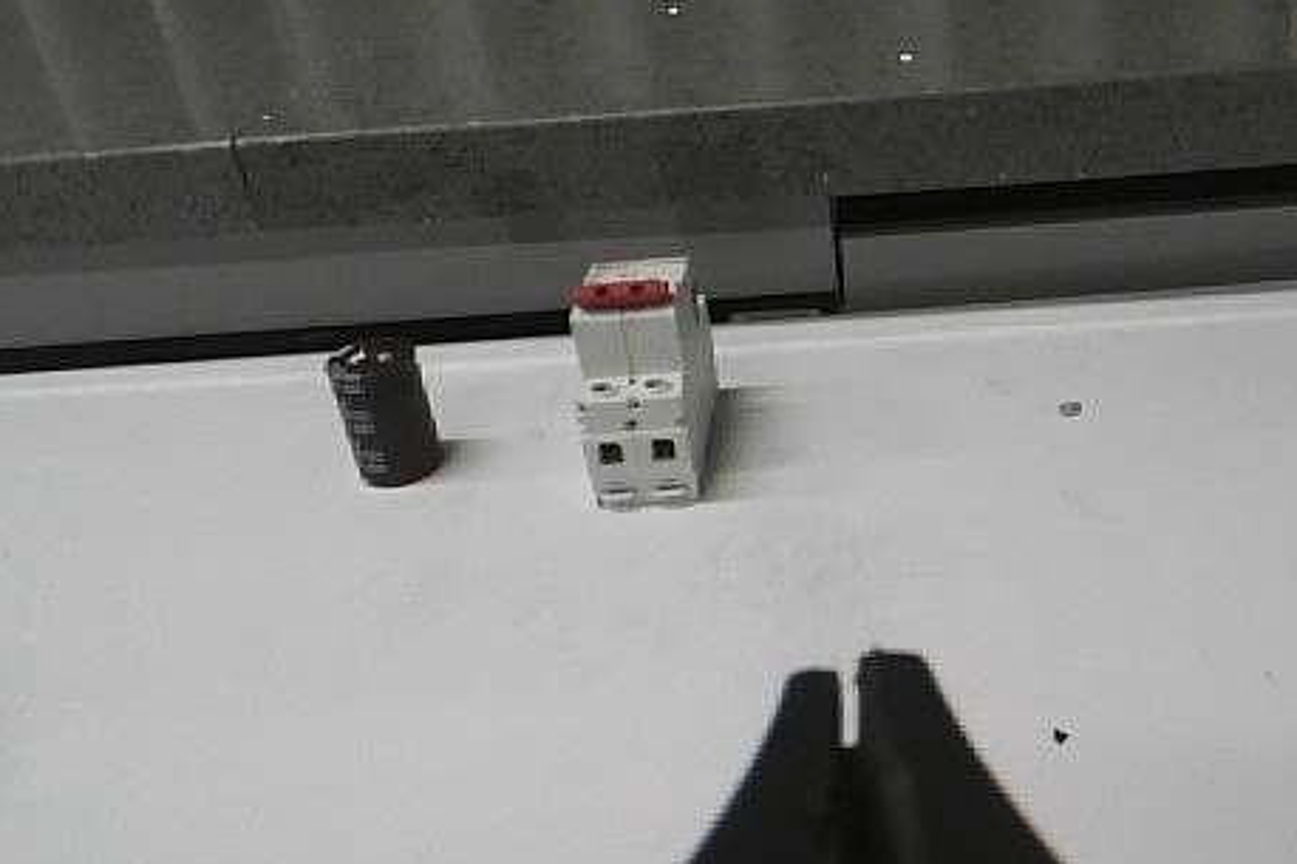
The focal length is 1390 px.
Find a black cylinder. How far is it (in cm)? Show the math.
Location: (378, 381)
Endpoints: (364, 344), (408, 481)
Size in pixels = √((408 - 364)² + (481 - 344)²) = 144 px
True size ≈ 5.1 cm
Depth = focal length · true size / size in pixels = 1390 · 5.1 / 144 = 49.2 cm
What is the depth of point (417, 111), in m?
0.559
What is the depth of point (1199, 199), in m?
0.579
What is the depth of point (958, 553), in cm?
43.4
